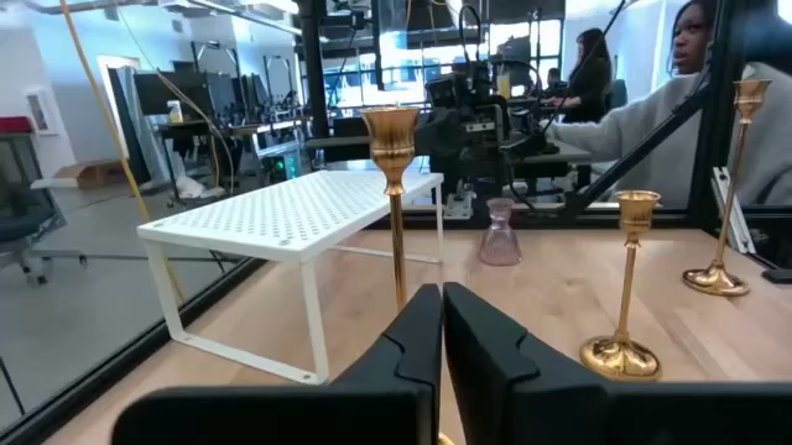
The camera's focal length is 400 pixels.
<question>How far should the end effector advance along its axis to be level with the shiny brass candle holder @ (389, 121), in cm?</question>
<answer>Around 9.7 centimetres</answer>
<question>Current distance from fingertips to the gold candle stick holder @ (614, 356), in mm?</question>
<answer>Around 321 millimetres</answer>
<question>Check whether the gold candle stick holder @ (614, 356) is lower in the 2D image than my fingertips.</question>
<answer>Yes</answer>
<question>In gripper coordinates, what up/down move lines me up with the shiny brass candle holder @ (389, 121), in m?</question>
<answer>0.037 metres up</answer>
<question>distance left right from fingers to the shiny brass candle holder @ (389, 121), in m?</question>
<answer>0.015 metres left</answer>
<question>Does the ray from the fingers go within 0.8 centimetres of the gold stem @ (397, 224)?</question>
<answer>No</answer>
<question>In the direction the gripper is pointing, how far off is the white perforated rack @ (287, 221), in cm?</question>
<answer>Around 27.7 centimetres</answer>
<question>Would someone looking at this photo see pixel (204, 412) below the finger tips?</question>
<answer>Yes</answer>
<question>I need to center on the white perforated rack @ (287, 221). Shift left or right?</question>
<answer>Left</answer>
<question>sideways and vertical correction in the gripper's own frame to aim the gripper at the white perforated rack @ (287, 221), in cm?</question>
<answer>12.1 centimetres left; 7.5 centimetres down</answer>
